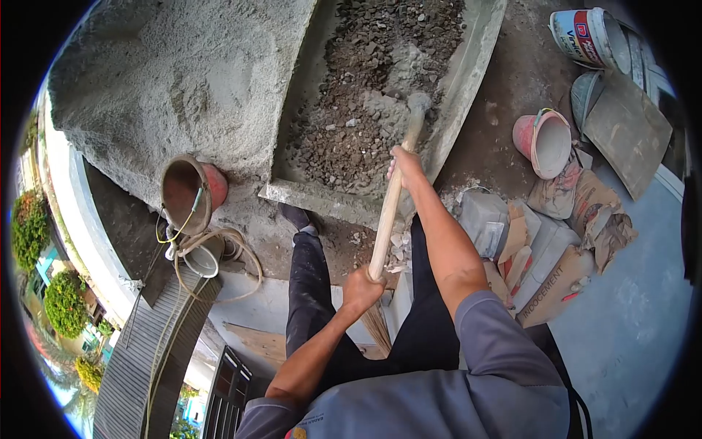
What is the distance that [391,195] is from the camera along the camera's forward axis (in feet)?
1.766

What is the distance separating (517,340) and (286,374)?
384 millimetres

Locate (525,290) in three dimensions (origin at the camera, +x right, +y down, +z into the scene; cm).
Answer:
(96.0, 35.2, 97.6)

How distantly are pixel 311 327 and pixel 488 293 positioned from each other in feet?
1.431

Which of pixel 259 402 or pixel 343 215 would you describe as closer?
pixel 259 402

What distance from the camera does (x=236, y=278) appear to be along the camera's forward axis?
1.320 metres

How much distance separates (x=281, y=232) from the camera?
1.084 meters

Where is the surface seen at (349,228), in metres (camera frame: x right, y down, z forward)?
(-0.034, 0.003, 1.085)

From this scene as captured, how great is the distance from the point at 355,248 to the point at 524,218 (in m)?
0.828

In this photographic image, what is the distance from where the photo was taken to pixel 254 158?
0.693 metres

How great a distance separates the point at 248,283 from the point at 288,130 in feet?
3.611

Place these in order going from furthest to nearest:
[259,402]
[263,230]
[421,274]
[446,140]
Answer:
[263,230] > [421,274] > [446,140] > [259,402]

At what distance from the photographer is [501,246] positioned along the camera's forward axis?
80.8cm

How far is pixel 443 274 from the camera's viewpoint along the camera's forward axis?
0.383 metres

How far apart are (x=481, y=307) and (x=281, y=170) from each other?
68.8cm

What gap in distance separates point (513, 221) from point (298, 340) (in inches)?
34.53

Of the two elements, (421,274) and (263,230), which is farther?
(263,230)

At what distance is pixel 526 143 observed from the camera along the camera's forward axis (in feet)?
2.163

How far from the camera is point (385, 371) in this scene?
42.8 cm

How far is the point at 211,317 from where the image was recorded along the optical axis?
1705 mm

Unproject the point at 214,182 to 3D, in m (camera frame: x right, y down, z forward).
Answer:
(-0.501, -0.160, 0.663)

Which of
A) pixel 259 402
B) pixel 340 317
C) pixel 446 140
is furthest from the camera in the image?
pixel 446 140
